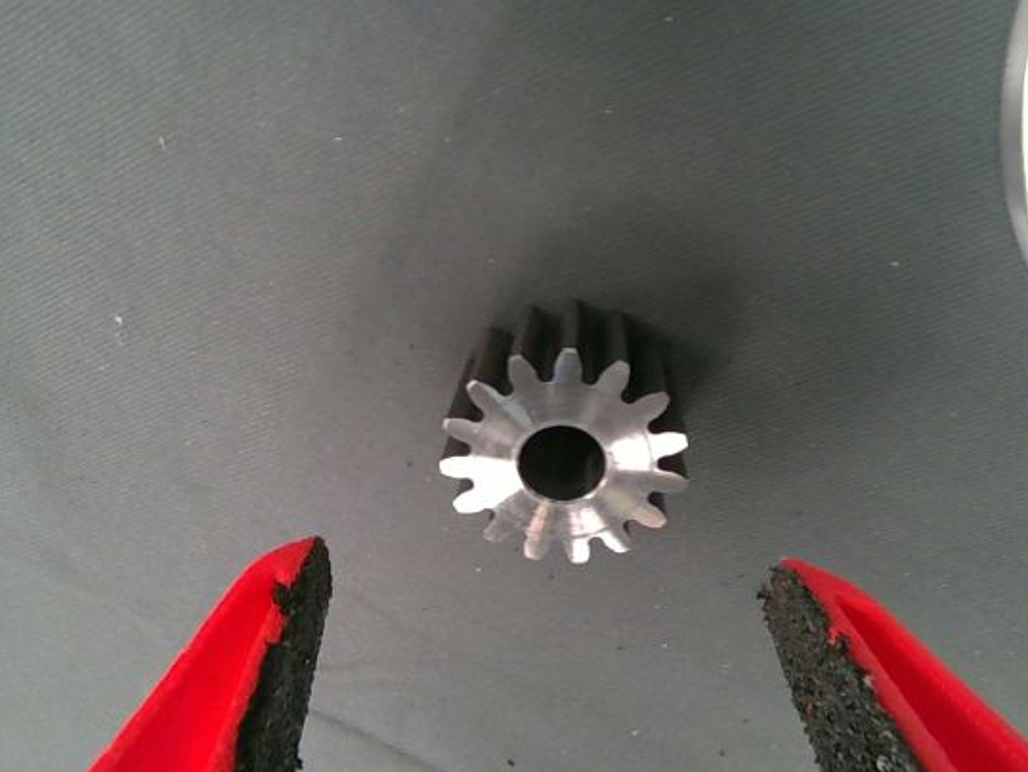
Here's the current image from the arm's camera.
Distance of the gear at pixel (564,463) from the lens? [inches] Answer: about 5.1 inches
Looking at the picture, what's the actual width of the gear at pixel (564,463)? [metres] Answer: about 0.039 metres
